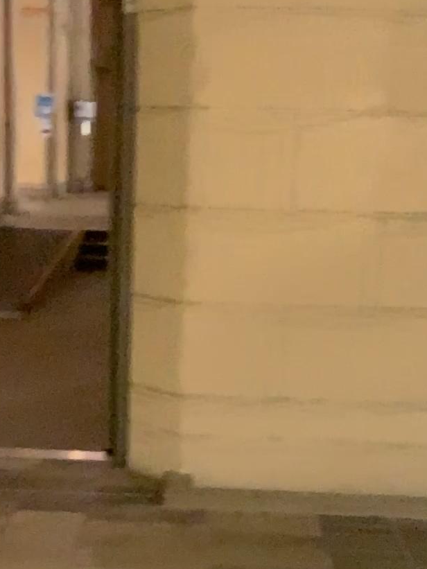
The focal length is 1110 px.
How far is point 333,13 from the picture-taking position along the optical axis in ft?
15.4

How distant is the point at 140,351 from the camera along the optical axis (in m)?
4.94

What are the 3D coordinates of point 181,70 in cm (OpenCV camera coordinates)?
(-13, -88, 475)

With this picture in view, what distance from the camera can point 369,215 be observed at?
4.78 m

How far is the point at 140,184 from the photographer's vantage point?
16.1 ft

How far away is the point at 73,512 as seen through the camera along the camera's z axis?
442 cm

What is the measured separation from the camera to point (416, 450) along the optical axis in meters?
4.87

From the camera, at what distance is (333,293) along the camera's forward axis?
4814mm

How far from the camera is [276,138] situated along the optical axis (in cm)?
474

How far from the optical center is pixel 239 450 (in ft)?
16.1

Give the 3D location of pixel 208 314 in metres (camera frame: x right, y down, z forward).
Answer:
(-0.02, 0.13, 4.83)
